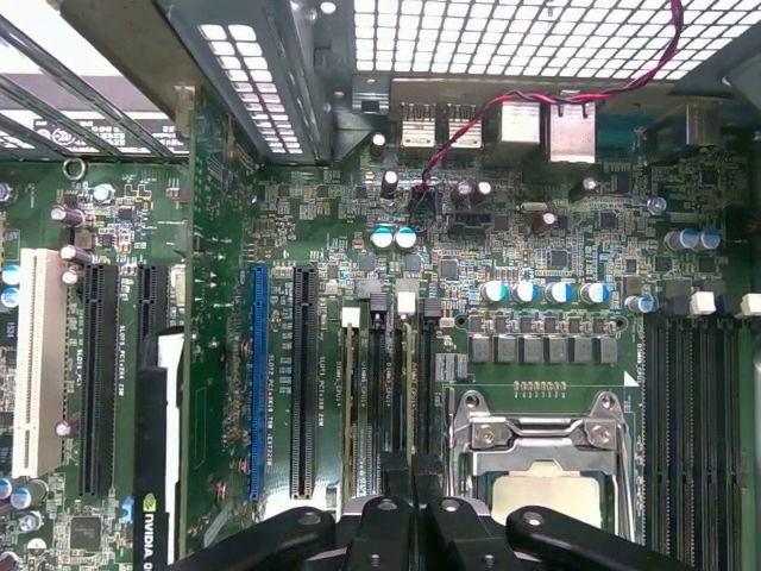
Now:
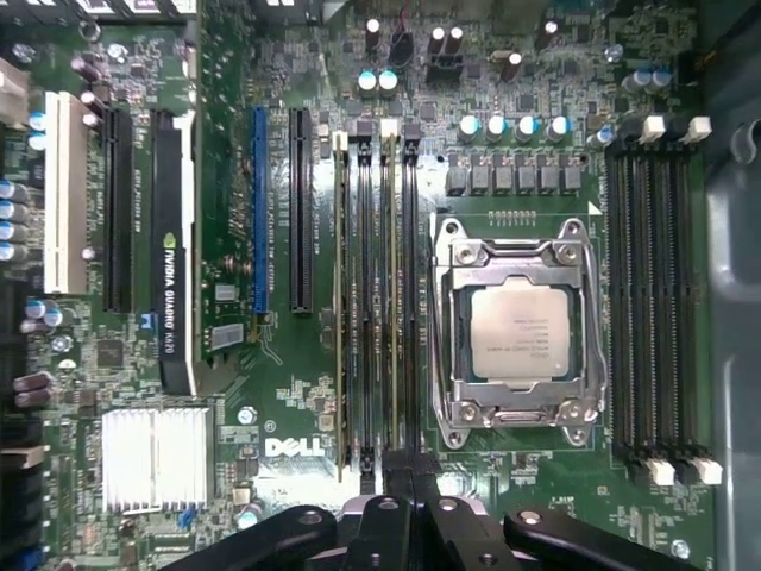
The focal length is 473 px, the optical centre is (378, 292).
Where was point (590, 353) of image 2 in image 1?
hidden
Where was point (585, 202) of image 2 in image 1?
[621, 372]
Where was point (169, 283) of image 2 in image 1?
[148, 553]
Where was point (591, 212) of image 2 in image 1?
[627, 383]
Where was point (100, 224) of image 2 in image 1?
[79, 386]
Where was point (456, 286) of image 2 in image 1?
[475, 471]
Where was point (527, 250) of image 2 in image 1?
[556, 430]
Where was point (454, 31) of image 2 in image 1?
[482, 185]
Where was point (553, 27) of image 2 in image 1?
[591, 184]
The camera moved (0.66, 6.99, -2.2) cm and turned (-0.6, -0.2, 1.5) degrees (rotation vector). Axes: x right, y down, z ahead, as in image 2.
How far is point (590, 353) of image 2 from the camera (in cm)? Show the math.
Match in image 1: hidden, so can't triangulate
Depth: about 21.1 cm
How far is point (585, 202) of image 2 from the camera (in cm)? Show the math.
Match in image 1: (621, 372)
Lens distortion: small
With the camera's turn undone = (621, 372) rotated by (0.6, 0.2, -1.5) degrees = (625, 361)
Disparity in y = 361 - 202 = 159 px
Pixels from centre = 361 - 292 = 69 px
Depth = (focal length * move down - pixels from centre * move ahead) / disparity = (473 * 6.99 - 69 * (-2.2)) / 159 = (3306.27 - (-151.8)) / 159 = 3458.07 / 159 = 21.7 cm
